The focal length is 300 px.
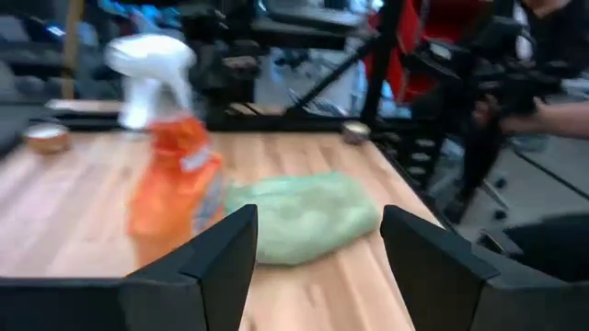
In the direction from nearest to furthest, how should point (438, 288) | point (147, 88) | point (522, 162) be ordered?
1. point (438, 288)
2. point (147, 88)
3. point (522, 162)

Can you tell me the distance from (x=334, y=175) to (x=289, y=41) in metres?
0.680

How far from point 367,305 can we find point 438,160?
0.662m

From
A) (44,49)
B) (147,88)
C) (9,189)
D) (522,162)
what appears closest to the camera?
(147,88)

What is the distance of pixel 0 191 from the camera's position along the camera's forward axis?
480 millimetres

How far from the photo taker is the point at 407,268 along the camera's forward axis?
0.288 feet

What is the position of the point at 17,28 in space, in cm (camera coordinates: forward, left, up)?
(279.5, 264.3, 131.7)

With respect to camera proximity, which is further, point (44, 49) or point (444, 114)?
point (44, 49)

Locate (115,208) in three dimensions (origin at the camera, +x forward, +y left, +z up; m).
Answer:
(0.475, 0.291, -0.064)

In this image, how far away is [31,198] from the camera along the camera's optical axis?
47.4cm

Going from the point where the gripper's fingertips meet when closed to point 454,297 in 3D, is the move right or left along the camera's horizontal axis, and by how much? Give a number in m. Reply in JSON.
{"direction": "right", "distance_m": 0.026}

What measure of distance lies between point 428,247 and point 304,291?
33.1cm

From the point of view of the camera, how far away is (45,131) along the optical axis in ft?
1.936

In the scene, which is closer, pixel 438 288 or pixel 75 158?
pixel 438 288

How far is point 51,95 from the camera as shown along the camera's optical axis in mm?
2735

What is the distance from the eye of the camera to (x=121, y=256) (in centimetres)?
39.7

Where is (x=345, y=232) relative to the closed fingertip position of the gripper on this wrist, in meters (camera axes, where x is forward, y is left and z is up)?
(0.340, -0.063, -0.077)

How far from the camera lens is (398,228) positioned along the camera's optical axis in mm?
93

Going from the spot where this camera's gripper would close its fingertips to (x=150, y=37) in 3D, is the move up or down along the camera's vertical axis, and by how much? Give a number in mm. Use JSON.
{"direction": "up", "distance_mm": 123}

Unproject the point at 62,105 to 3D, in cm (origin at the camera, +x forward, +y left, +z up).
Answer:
(76.4, 60.9, 16.3)

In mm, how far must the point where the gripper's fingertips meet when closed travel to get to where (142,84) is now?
188

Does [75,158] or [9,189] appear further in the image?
[75,158]

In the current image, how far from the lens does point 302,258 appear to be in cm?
40.2

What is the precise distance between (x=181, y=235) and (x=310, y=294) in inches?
7.14

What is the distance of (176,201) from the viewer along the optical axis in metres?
0.282

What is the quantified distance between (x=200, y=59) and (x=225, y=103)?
9.19 inches

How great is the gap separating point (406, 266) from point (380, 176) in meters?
0.564
